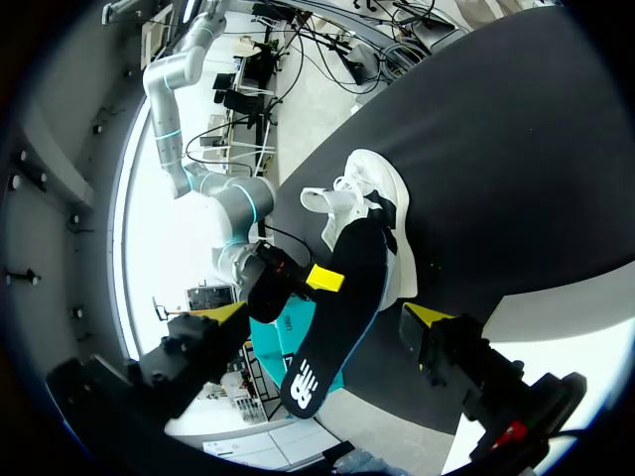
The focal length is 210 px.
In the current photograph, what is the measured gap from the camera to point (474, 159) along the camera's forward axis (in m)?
0.22

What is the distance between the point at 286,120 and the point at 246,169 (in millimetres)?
1195

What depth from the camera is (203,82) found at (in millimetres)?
3107

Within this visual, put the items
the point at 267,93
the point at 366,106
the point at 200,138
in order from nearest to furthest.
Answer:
the point at 366,106 → the point at 200,138 → the point at 267,93

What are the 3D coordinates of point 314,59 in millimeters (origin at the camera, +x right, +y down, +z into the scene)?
(-109, -2283, 2032)

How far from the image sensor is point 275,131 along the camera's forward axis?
306.0 centimetres

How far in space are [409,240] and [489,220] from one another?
0.468ft

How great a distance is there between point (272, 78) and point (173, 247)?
377.2cm

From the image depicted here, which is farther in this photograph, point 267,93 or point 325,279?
point 267,93

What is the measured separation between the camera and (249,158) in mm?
3443

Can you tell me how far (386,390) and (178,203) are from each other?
11.354 feet

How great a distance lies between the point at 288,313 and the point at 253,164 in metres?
3.55

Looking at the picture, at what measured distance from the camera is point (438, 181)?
27.5cm

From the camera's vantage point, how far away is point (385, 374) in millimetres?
361

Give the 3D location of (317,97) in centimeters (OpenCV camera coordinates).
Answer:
(-6.0, -152.2, 199.4)

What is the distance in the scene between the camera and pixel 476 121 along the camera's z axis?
20.4 centimetres

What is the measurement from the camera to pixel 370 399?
392 millimetres

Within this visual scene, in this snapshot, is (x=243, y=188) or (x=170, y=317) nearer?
(x=243, y=188)

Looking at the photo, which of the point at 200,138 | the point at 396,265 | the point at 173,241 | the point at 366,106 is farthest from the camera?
the point at 200,138

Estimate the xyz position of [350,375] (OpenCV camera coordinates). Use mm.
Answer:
(75, 378, 459)

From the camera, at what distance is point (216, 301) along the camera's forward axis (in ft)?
8.00

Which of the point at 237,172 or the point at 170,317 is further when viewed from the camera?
the point at 237,172

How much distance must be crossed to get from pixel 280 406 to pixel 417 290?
12.773 feet
